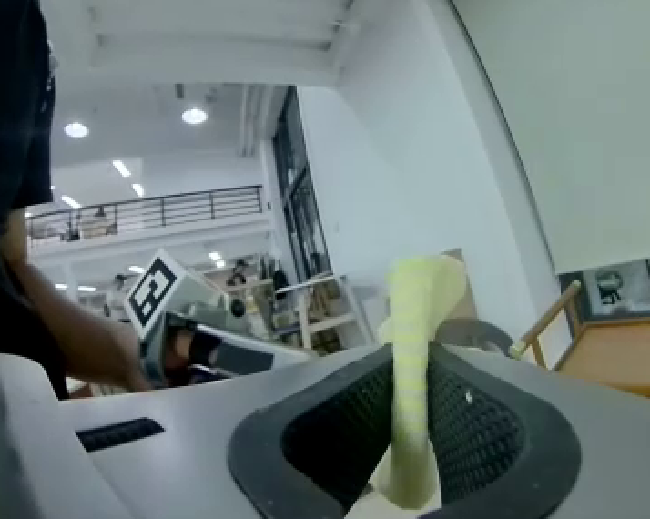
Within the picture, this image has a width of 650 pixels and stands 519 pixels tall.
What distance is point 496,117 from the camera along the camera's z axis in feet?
3.31

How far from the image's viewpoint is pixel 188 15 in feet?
5.02

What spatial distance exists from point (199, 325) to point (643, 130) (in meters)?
1.26

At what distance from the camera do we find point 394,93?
1491 millimetres

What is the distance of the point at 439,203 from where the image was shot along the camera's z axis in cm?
133.7

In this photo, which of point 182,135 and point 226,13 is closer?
point 226,13

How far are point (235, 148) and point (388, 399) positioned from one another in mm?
7914

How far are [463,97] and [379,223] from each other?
112.7cm

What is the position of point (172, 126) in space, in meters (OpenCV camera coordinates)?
(-3.529, -2.737, 5.647)

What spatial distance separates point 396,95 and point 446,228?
0.91 meters

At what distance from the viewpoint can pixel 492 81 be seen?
3.323 ft

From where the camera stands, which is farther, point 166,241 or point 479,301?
point 166,241

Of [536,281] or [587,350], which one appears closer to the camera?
[587,350]

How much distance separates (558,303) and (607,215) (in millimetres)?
540

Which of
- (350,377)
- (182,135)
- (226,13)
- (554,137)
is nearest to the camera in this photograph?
(350,377)

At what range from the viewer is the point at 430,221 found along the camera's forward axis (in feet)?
4.74

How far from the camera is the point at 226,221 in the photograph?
7051 millimetres

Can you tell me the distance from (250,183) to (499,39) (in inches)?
273.41

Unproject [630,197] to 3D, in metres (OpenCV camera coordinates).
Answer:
(1.063, -0.182, 0.571)

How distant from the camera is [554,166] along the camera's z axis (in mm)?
845

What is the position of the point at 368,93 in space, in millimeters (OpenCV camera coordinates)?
(265, -1201, 1773)

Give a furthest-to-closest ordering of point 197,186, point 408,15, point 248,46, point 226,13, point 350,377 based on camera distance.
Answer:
point 197,186, point 248,46, point 226,13, point 408,15, point 350,377

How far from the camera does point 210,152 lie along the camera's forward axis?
694.7cm
